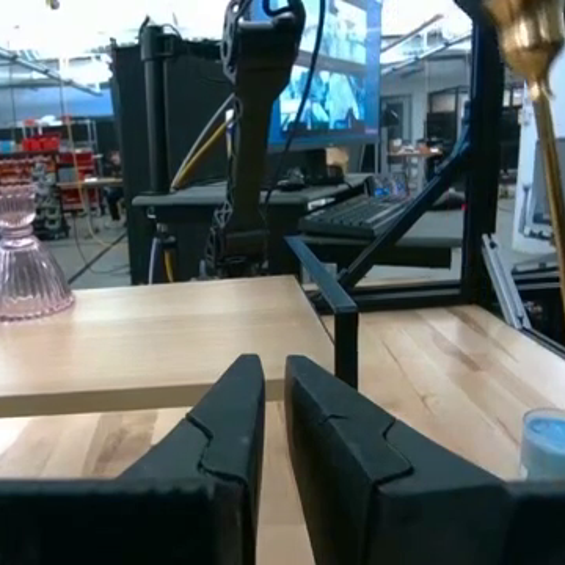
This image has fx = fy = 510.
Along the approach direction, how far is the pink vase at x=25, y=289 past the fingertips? 9.9 inches
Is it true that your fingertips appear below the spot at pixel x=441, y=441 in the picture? no
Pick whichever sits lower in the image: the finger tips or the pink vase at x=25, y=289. the finger tips
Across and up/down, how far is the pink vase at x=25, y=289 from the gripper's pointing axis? left by 6.2 inches and down by 2.8 inches
